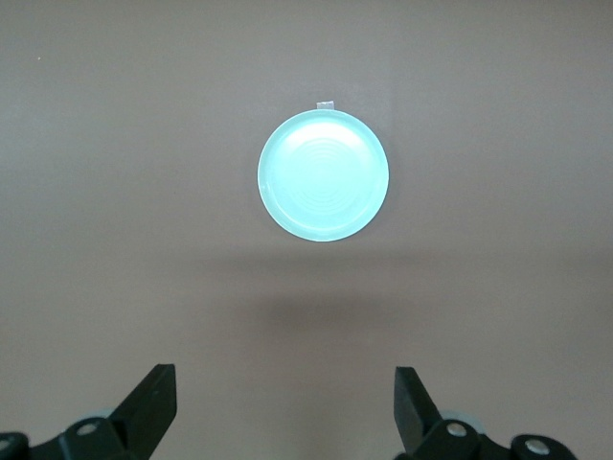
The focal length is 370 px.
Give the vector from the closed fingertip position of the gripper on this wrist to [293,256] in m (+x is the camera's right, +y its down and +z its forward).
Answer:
(-0.013, -0.029, 0.393)

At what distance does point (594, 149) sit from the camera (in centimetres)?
51.2

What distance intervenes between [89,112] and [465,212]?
0.565m

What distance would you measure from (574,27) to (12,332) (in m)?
0.946

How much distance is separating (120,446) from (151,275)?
1.692 ft

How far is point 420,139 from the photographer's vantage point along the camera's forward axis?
20.58 inches

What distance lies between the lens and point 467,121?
1.692 ft

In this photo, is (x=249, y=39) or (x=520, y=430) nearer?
(x=249, y=39)

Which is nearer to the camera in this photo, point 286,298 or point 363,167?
point 363,167

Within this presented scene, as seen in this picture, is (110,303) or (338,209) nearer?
(338,209)

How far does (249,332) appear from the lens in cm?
57.8

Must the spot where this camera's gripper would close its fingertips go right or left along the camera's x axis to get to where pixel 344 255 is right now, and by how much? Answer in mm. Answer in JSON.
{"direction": "right", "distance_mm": 62}

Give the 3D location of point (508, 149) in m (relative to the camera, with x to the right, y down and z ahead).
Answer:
(0.279, -0.120, 0.518)

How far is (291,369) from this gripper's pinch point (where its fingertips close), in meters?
0.447

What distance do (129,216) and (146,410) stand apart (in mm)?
495

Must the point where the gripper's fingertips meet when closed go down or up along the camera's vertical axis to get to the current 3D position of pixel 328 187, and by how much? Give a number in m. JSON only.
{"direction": "up", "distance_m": 0.130}

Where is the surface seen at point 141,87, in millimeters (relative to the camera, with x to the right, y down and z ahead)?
(-241, -210, 529)

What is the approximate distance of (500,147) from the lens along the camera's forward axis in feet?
1.701

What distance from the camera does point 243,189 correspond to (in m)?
0.545

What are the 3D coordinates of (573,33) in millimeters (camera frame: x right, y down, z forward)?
(352, -268, 492)

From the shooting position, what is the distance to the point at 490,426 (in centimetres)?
58.5

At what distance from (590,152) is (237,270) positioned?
532 mm

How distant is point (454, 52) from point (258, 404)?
0.602m

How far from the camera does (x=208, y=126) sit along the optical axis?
0.533m

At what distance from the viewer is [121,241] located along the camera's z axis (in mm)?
566
